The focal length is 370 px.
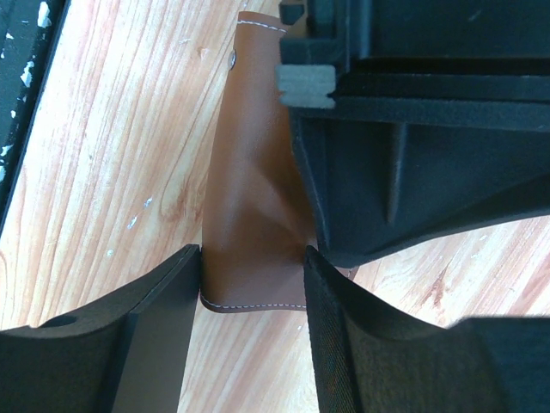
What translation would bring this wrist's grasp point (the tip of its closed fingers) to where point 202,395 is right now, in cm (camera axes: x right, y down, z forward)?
(-2.7, 7.8, 4.0)

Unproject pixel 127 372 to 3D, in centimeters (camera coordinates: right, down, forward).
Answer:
(-2.9, 3.3, 7.1)

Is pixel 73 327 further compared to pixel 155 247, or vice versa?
pixel 155 247

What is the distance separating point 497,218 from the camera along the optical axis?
9.1cm

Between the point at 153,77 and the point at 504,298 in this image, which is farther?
the point at 504,298

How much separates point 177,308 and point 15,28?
0.105 metres

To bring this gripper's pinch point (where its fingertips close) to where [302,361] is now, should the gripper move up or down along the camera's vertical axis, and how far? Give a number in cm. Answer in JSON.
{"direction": "down", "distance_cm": 6.4}

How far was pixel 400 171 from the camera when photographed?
0.306 ft

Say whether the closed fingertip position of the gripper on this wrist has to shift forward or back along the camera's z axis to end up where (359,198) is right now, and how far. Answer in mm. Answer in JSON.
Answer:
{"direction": "back", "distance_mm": 43}

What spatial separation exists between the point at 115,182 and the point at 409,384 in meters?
0.127

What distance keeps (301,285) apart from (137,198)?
2.94 inches

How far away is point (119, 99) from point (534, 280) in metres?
0.238

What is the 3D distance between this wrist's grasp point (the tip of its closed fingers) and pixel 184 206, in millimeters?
33

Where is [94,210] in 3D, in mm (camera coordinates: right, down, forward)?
(-71, 1, 143)

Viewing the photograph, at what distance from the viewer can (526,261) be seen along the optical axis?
0.210 m

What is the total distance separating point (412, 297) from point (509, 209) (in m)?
0.122

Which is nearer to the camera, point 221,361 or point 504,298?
point 221,361

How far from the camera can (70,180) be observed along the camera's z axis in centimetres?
13.7

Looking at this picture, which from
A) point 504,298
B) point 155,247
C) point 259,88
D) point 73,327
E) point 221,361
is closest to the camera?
point 73,327

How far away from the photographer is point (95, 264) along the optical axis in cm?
15.1

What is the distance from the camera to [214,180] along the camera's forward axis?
0.440 ft

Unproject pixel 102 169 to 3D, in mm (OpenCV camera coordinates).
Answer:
(-66, -14, 139)

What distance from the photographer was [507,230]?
0.198 m

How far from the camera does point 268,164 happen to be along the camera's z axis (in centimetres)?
13.2

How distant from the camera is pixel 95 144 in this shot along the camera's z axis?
0.135 meters

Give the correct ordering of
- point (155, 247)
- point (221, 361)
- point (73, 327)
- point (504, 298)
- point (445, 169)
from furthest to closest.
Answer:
point (504, 298) > point (221, 361) > point (155, 247) > point (445, 169) > point (73, 327)

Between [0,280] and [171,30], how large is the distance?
0.388 feet
